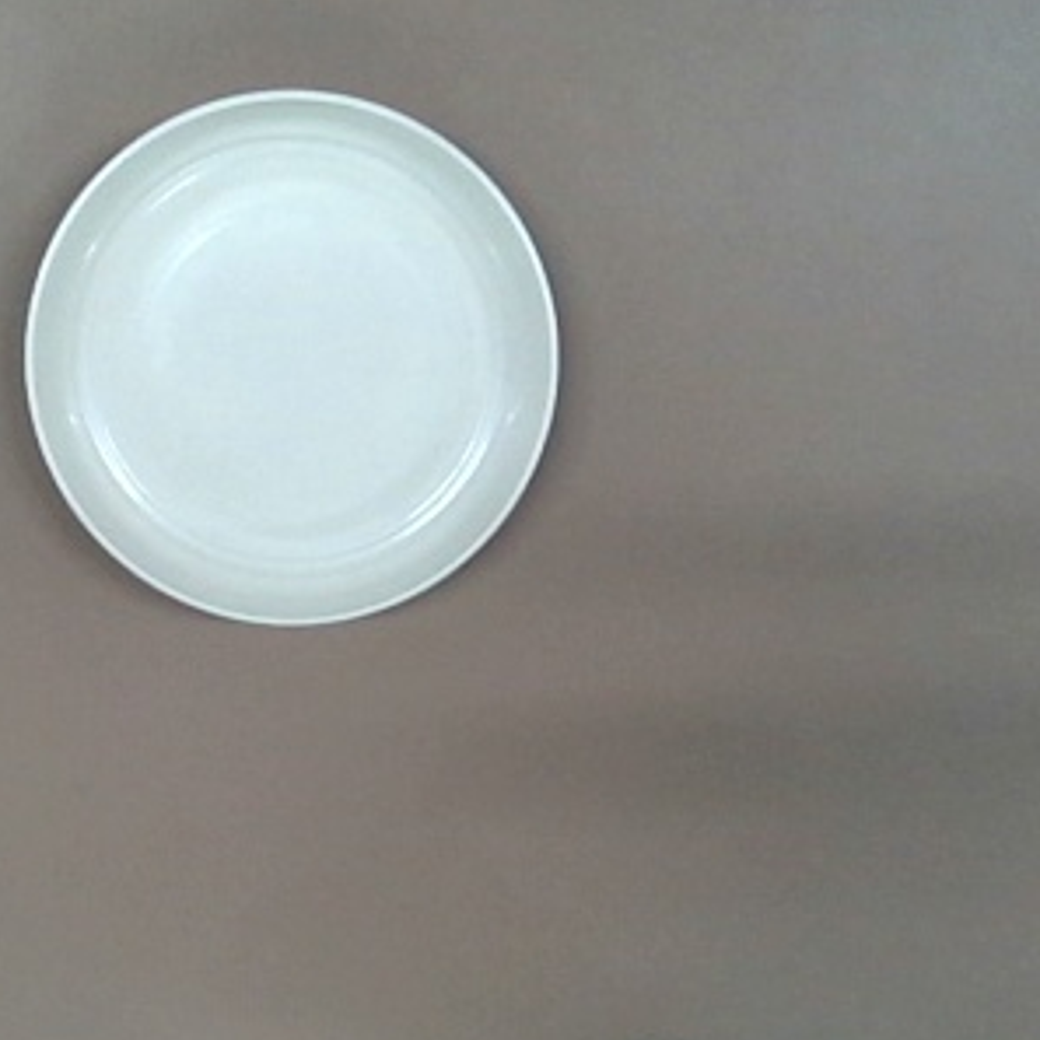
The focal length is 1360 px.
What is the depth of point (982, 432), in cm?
54.3
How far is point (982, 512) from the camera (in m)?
0.551
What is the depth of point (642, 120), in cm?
50.9
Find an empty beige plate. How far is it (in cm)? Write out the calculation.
Position in the image: (295, 351)
Edges: (292, 92), (292, 625)
Size in the image = 625 − 92 = 533 px
Physical size ≈ 19.9 cm
Distance = focal length × physical size / size in the image = 1360 × 19.9 / 533 = 50.8 cm
